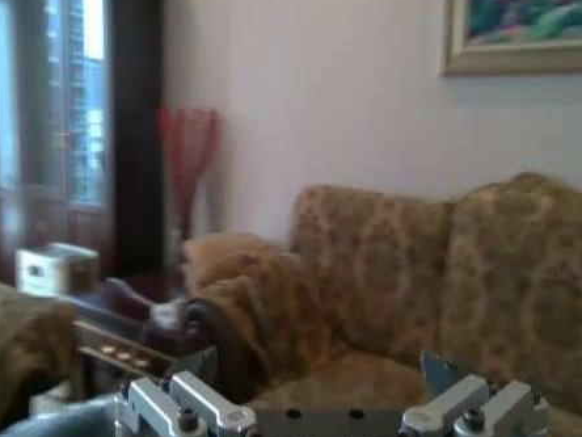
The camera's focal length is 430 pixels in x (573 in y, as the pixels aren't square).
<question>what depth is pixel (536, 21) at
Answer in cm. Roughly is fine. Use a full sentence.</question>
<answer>In camera coordinates, pixel (536, 21) has a depth of 174 centimeters.</answer>
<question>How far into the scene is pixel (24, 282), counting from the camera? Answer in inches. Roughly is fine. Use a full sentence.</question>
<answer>The depth of pixel (24, 282) is 92 inches.</answer>
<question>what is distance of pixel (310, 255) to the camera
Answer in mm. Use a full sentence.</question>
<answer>Measured from the camera, pixel (310, 255) is 1966 millimeters away.</answer>
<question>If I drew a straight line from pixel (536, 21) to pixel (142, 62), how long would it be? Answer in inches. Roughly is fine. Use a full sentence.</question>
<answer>The segment joining pixel (536, 21) and pixel (142, 62) has a length of 85 inches.</answer>
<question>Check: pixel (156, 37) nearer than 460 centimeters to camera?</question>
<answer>Yep.</answer>
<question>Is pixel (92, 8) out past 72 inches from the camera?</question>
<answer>Yep.</answer>
